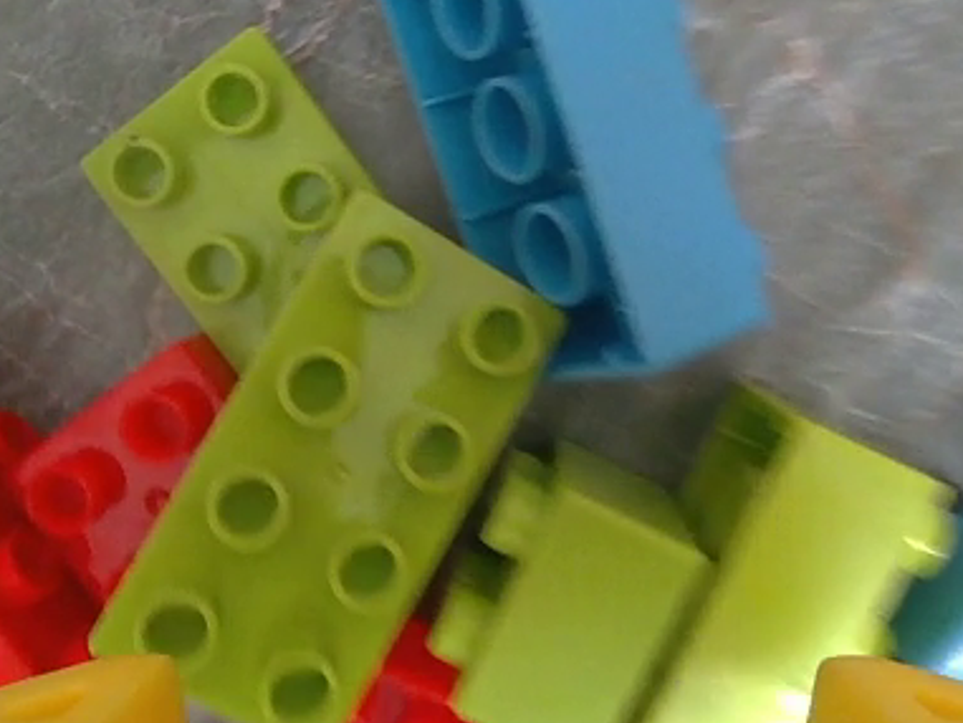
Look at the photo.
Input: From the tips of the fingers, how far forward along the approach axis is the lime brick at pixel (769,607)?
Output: roughly 0.02 meters
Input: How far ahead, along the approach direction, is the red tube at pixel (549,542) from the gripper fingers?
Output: I don't see the red tube anywhere in the frame.
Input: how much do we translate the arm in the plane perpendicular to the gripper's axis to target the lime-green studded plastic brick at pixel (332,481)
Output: left by 0.02 meters, up by 0.00 meters
